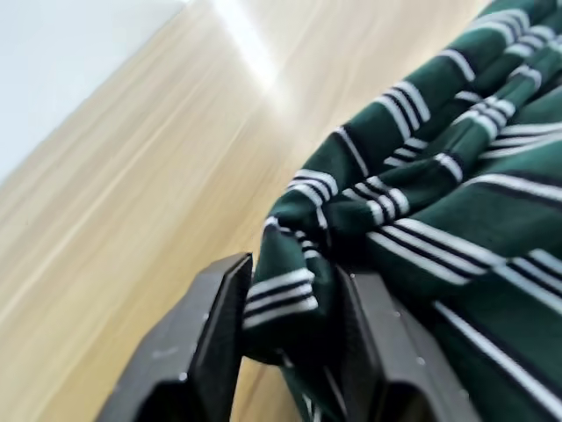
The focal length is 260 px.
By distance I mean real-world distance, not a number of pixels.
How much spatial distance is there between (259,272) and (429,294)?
0.045 metres

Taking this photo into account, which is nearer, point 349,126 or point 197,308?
point 197,308

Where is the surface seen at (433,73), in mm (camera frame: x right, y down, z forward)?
(51, -54, 92)

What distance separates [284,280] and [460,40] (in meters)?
0.110

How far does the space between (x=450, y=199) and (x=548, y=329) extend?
0.115 ft

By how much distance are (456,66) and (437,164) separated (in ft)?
0.134

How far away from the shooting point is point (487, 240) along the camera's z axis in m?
0.063

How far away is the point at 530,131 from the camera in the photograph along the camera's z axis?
7.9cm

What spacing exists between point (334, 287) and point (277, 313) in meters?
0.017

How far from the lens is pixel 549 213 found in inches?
2.41

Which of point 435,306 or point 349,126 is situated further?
point 349,126

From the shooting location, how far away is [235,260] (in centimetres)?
8.3

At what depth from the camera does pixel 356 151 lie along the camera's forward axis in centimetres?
9.2

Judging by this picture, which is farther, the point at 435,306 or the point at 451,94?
the point at 451,94

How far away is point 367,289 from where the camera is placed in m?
0.068

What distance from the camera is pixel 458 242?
0.214 ft

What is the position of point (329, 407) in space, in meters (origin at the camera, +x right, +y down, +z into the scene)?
(0.012, 0.047, 0.071)

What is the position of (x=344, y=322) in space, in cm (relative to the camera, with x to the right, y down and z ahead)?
(1.5, 2.4, 6.9)

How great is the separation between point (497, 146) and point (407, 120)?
0.028m

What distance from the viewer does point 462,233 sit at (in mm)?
66

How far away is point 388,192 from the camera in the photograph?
0.083m
